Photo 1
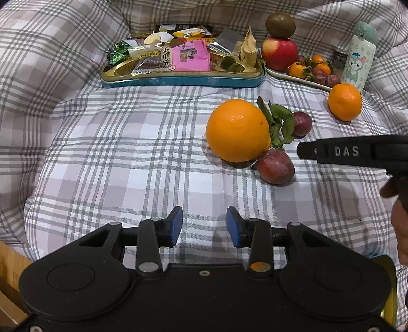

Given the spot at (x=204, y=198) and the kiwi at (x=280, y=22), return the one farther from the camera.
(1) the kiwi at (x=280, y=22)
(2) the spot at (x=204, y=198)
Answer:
1
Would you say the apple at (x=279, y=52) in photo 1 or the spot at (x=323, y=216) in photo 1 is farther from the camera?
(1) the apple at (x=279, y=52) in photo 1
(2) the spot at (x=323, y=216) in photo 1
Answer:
1
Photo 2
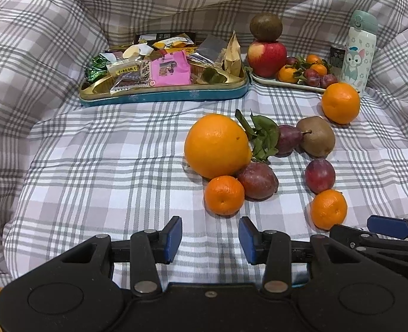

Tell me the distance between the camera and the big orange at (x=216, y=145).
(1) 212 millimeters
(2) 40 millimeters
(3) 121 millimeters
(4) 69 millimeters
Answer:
1
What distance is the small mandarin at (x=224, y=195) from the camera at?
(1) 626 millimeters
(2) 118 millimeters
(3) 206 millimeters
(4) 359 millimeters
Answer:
3
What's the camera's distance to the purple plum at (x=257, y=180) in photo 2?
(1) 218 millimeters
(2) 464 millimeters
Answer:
1
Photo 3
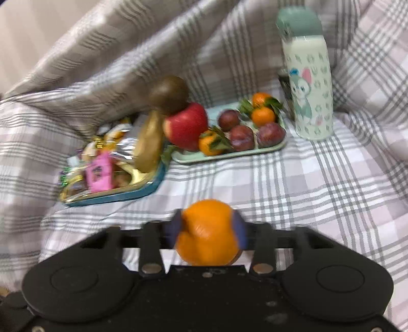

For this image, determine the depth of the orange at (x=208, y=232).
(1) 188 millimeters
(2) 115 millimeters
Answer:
2
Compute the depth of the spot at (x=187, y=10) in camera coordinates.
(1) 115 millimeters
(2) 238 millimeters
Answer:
2
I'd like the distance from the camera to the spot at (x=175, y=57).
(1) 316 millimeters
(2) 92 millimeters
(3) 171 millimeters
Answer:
1
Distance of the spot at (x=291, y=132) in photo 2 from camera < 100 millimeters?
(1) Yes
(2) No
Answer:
2
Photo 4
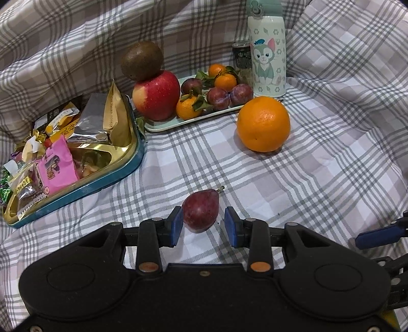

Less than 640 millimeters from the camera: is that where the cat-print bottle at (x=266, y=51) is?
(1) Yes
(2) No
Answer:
1
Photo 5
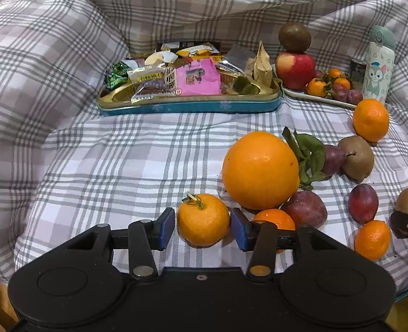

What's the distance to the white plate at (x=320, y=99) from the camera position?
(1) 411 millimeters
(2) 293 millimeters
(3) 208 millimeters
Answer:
2
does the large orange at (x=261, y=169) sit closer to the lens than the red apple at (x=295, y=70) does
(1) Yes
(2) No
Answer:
1
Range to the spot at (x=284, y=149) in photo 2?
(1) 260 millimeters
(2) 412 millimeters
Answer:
1
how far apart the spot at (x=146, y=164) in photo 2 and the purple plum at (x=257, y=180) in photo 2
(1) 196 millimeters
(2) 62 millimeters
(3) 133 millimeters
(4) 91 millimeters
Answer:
3
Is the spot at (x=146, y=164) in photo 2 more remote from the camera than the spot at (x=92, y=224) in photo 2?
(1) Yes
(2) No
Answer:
1
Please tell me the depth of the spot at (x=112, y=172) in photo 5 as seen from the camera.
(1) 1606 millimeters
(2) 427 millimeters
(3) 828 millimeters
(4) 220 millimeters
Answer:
4
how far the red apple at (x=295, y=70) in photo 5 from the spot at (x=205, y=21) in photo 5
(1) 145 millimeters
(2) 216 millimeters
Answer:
2
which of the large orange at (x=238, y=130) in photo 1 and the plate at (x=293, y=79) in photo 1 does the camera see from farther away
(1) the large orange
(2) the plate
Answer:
2
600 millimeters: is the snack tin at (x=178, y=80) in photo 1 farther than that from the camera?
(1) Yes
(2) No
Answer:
2
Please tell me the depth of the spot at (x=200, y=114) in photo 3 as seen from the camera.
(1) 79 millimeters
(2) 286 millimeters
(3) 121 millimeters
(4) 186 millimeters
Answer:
2
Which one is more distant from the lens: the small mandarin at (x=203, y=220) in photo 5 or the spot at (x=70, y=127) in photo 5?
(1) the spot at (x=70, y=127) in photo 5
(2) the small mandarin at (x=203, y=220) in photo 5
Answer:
1
